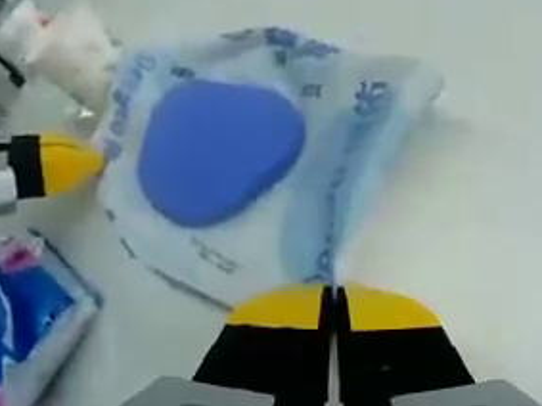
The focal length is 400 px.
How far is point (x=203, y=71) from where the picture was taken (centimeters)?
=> 21.8cm
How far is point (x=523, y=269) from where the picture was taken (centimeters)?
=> 10.1cm
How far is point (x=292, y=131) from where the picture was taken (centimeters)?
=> 16.2cm
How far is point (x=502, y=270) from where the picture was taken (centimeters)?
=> 10.4cm
